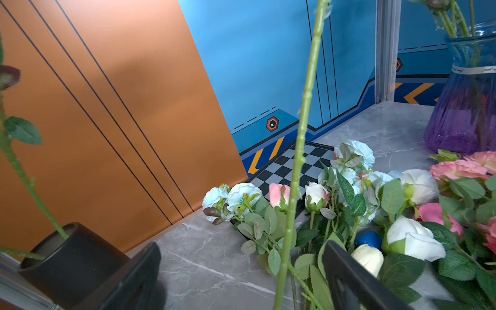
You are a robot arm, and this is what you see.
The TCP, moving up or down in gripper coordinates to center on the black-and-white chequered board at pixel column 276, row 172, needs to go 17.0 cm down.
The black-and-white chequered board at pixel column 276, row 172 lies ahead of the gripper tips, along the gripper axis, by 33.3 cm.
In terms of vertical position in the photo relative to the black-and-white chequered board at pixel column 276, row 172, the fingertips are further down.
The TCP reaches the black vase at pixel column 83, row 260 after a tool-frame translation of 21.9 cm left, 14.4 cm down and 8.8 cm forward.
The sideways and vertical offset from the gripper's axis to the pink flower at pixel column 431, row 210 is 29.1 cm right and 10.8 cm down.
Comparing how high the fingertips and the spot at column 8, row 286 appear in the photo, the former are higher.
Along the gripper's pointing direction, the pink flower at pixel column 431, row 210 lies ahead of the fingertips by 13.8 cm.
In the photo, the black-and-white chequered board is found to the right of the gripper.
